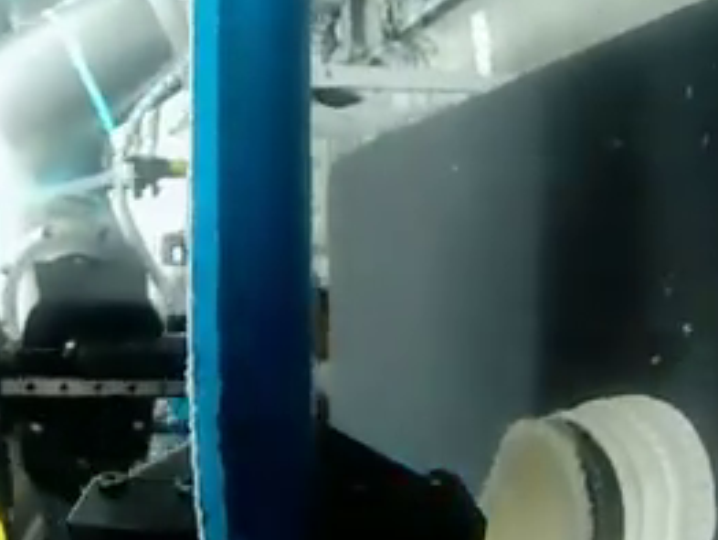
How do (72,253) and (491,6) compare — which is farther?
(491,6)

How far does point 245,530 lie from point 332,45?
3.46 metres

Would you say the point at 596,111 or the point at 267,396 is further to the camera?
the point at 596,111

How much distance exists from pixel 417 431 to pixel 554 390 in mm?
188

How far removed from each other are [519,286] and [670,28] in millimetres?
146

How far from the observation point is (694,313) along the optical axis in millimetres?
165

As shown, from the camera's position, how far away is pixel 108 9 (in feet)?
1.04

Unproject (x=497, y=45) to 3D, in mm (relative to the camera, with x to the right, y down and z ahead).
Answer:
(441, -672, 1649)

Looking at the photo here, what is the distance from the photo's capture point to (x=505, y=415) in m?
0.29

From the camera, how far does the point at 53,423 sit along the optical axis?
22.4 centimetres

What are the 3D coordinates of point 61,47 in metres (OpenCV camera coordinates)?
(-0.180, -0.136, 0.303)

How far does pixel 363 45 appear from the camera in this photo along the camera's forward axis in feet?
9.65

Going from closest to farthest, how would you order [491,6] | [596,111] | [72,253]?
[596,111] → [72,253] → [491,6]

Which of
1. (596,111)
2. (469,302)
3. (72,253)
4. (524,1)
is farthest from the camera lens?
(524,1)

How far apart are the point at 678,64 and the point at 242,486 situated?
0.582ft

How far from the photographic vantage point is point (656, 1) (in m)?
0.98

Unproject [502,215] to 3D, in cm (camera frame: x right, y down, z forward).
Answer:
(7.4, -2.7, 28.9)

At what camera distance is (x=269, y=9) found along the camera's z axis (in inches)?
2.41

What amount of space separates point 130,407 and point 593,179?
0.725 feet

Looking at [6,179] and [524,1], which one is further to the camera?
[524,1]

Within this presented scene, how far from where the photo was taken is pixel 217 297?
62mm

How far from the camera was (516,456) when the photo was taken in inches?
7.06

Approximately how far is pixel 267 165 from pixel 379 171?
0.44m
